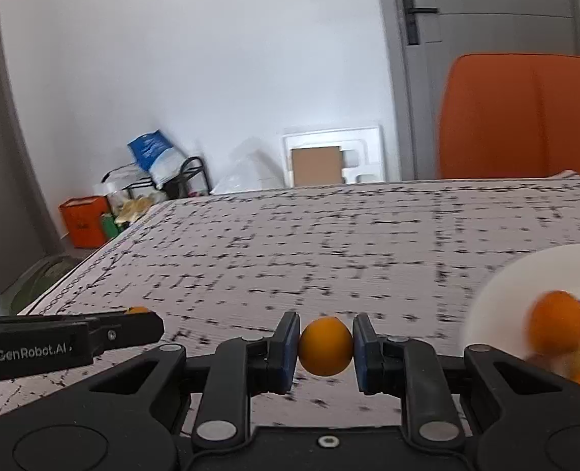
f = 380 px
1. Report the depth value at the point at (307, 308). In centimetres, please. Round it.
29 cm
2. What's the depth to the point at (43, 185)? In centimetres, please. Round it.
243 cm
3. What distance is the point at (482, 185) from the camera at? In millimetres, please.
420 mm
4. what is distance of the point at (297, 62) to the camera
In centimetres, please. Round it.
158 cm
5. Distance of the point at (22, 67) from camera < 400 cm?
yep
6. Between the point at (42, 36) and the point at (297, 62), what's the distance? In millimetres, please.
1806 mm
